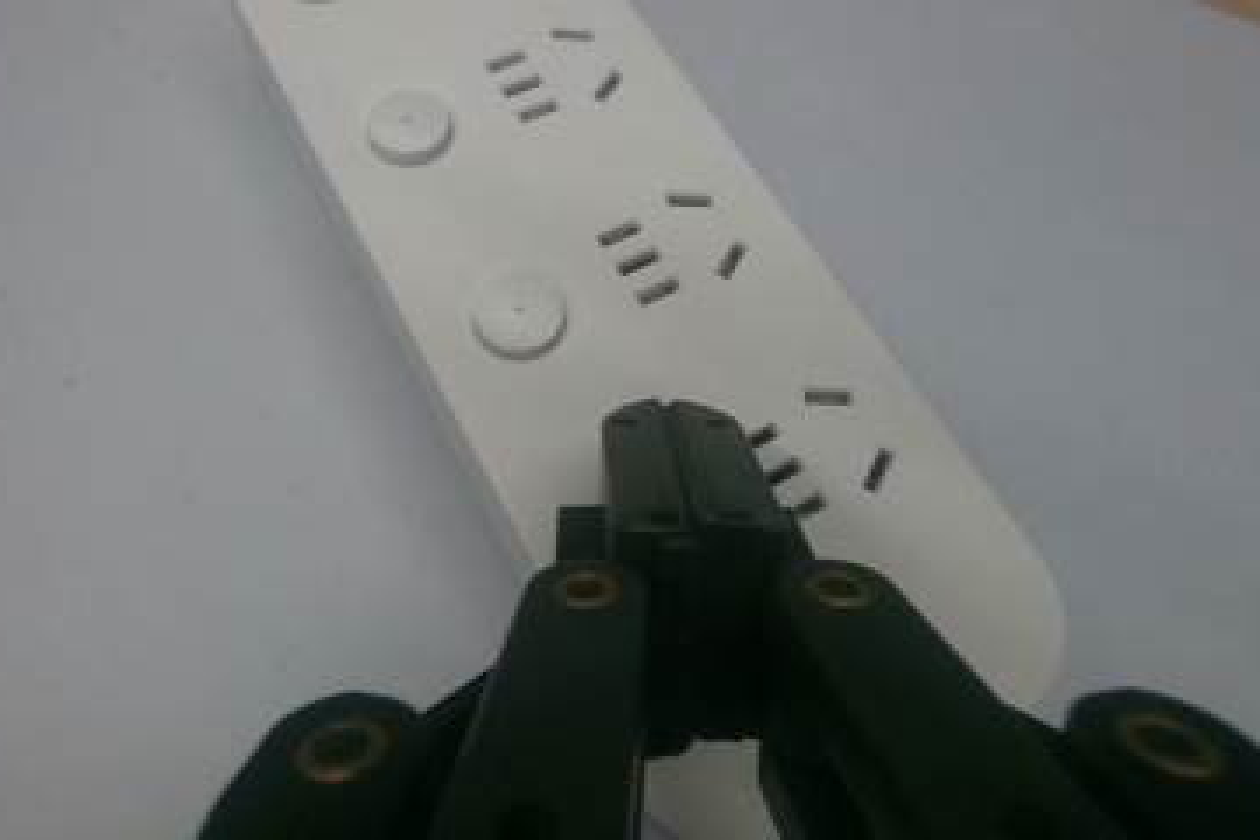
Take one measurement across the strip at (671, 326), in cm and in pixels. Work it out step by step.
True size ≈ 6.9 cm
Opposite edges: (472, 474), (799, 233)
Apparent size = √((799 - 472)² + (474 - 233)²) = 406 px
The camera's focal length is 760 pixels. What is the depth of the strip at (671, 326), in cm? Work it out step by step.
Distance = focal length · true size / apparent size = 760 · 6.9 / 406 = 12.9 cm
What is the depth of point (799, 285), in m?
0.13
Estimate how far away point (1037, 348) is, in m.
0.16
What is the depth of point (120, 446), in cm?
14.1
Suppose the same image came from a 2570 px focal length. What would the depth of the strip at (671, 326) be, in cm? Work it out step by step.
Distance = focal length · true size / apparent size = 2570 · 6.9 / 406 = 43.7 cm
